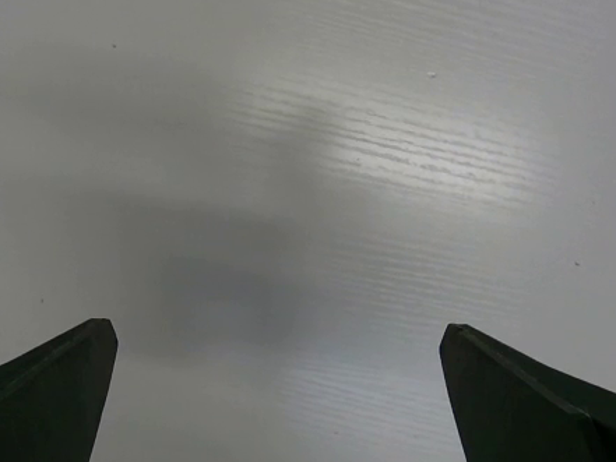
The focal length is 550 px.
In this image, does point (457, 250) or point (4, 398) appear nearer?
point (4, 398)

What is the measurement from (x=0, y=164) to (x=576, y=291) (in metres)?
0.298

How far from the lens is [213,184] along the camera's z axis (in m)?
0.272

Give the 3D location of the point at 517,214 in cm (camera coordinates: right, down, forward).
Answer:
(10.3, -0.8, 27.5)

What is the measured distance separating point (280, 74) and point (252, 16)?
0.097ft

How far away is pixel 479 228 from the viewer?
0.276m

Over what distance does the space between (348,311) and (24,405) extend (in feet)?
0.663

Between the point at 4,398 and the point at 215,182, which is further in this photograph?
the point at 215,182

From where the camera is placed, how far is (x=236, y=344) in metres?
0.285

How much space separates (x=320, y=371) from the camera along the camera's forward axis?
28.8 centimetres

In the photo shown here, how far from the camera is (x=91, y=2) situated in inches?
10.19

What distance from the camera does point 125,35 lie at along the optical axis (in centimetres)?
26.1

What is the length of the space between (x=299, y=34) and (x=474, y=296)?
155 millimetres

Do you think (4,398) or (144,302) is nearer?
(4,398)

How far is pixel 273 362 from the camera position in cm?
28.7

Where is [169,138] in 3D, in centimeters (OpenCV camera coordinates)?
(-6.8, -4.5, 26.9)

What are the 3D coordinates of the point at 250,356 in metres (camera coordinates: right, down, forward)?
(-0.030, 0.066, 0.286)

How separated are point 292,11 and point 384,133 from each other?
0.071 m

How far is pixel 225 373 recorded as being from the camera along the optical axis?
28.8 centimetres

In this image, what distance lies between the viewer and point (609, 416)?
0.083 metres

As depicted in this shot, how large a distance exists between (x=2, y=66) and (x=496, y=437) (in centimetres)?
27.0
